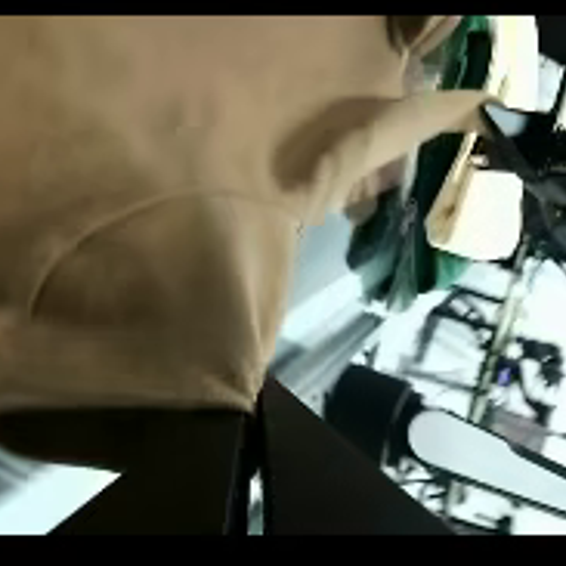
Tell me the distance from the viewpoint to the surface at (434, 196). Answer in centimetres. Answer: The camera is 88.5 cm from the surface at (434, 196).
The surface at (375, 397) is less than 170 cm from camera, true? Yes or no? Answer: yes
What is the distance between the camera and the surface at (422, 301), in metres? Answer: 0.958 m.
